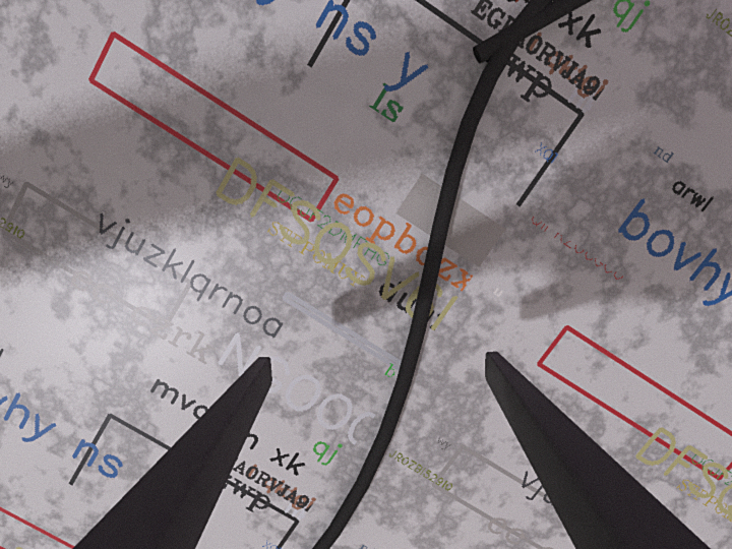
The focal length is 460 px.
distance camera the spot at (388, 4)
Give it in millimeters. approx. 177 mm
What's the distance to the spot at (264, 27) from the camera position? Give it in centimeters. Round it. approx. 18 cm
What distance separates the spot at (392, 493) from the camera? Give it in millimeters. approx. 218 mm
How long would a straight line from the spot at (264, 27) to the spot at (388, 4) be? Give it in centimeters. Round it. approx. 5 cm
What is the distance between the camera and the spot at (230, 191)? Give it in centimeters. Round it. approx. 19 cm
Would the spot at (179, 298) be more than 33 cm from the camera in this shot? nope
